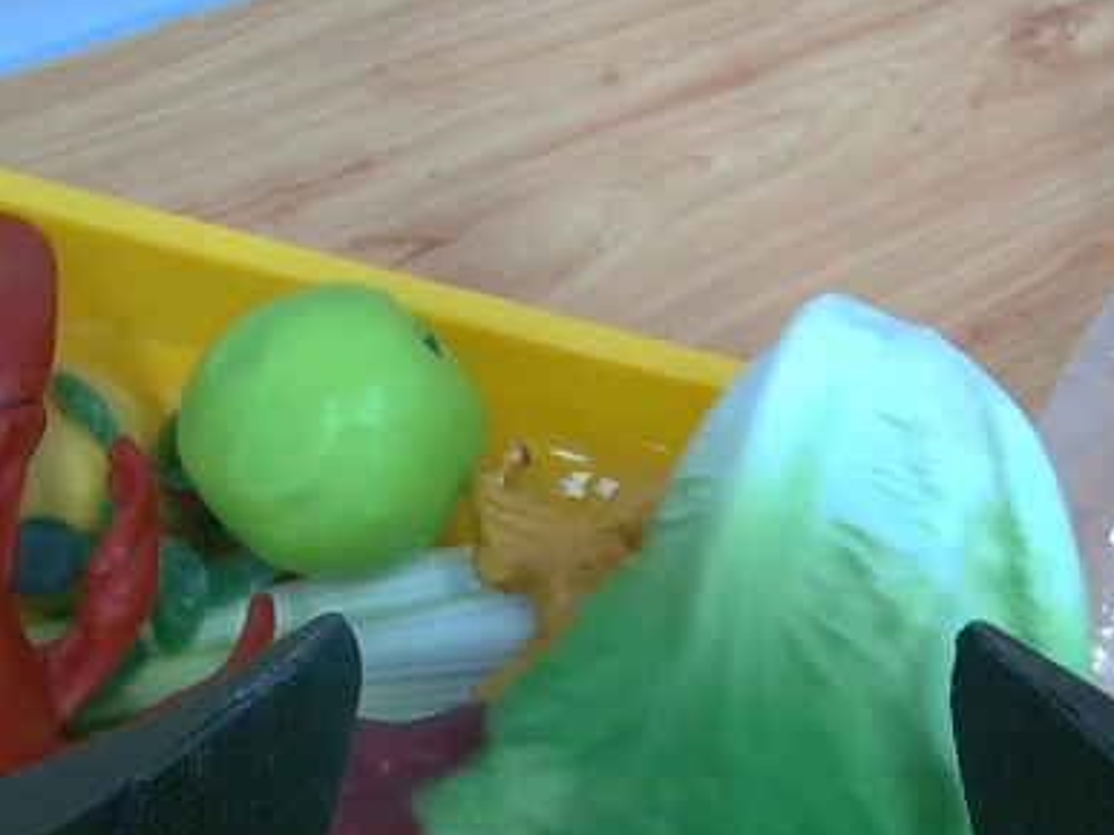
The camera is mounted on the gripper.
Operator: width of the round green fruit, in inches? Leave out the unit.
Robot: 3.0
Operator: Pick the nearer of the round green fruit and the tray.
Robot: round green fruit
